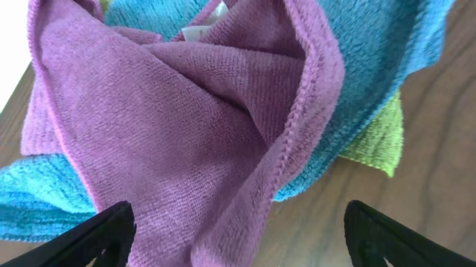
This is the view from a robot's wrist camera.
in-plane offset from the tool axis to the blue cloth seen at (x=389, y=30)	right by 6 cm and up by 7 cm
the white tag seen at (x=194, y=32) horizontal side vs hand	left
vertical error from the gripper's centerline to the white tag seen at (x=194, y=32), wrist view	up by 7 cm
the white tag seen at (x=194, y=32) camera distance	13 cm
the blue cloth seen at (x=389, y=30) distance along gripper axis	3 cm
